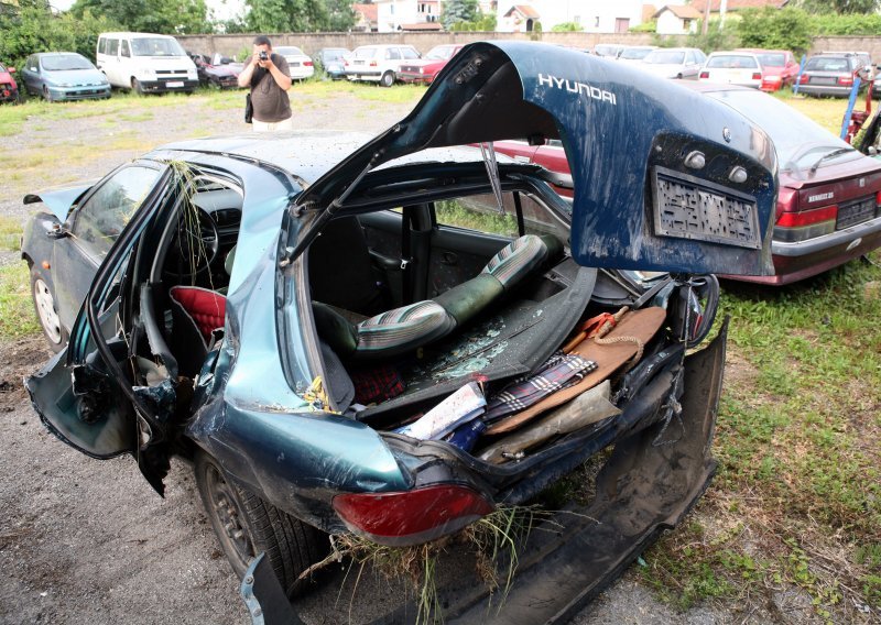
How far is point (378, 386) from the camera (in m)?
2.504
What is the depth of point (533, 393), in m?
2.170
